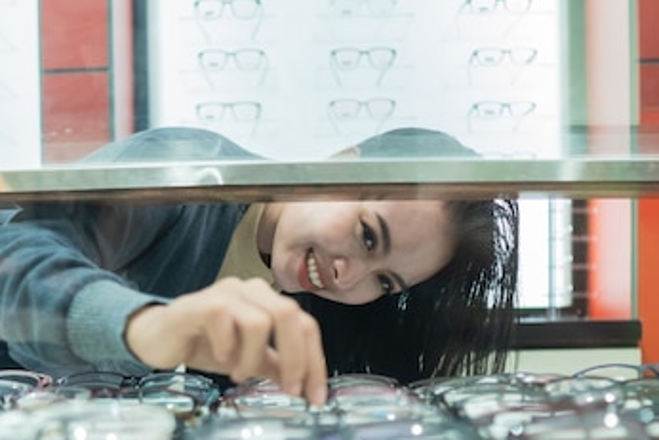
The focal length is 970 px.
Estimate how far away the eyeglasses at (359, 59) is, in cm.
118.7
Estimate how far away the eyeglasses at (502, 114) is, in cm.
111.8
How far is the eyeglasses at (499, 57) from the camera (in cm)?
115.9
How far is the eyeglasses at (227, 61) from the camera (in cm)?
118.7
